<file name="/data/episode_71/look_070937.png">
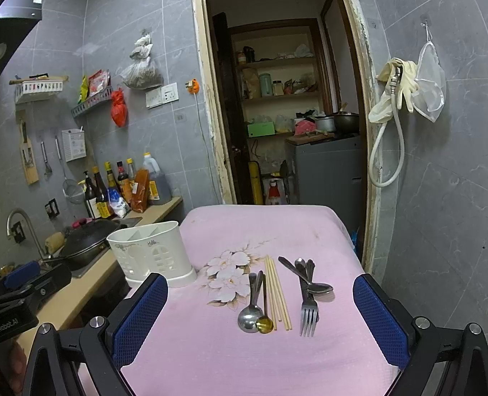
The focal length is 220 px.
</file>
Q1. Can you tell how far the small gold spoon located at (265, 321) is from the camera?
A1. Somewhere near 0.306m.

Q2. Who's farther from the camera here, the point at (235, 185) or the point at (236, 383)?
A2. I'd go with the point at (235, 185).

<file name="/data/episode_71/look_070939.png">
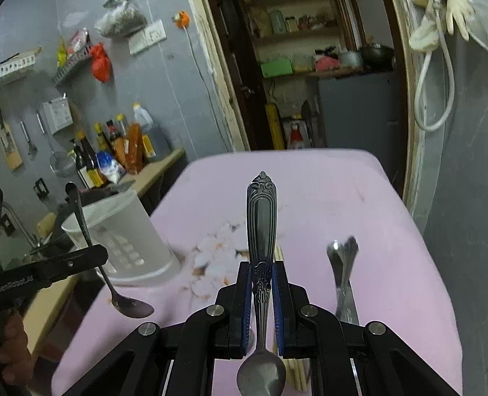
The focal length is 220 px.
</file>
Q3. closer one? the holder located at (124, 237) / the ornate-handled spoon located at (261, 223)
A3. Pretty sure it's the ornate-handled spoon.

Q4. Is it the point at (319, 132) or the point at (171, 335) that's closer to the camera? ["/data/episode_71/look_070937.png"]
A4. The nearer one is the point at (171, 335).

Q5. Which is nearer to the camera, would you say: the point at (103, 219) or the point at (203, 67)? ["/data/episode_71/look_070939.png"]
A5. It's the point at (103, 219).

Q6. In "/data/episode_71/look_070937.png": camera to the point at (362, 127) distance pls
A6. Somewhere near 0.934m.

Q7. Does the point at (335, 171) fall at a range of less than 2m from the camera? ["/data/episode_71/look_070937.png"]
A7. yes

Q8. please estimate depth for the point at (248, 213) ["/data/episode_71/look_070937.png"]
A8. Close to 0.713m.

